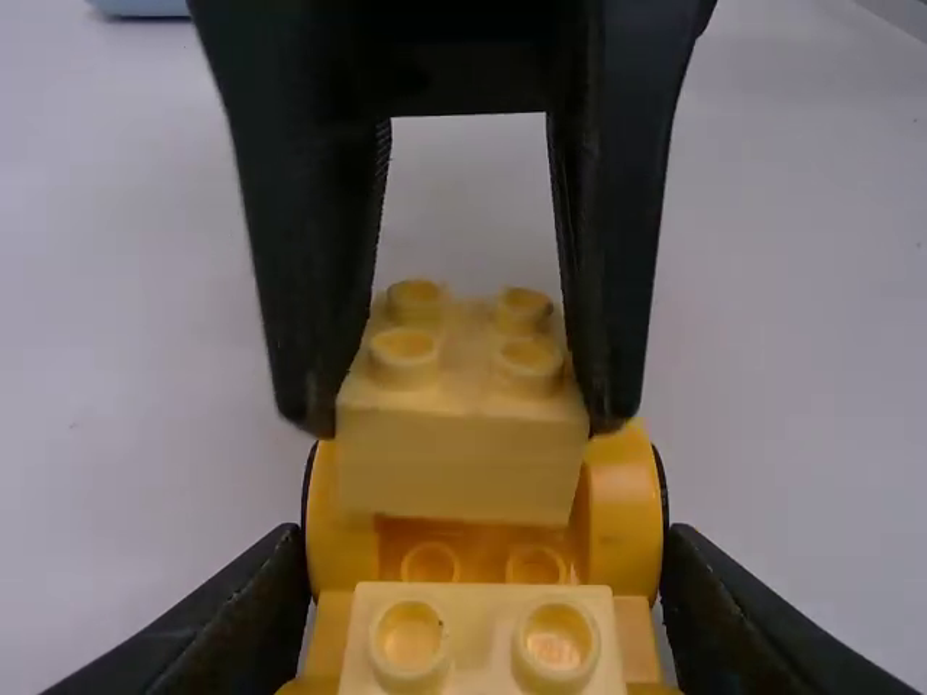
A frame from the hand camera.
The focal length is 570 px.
> How far are the gripper fingertips from the pale yellow block near <478, 653>? Answer in cm.
3.3 cm, roughly.
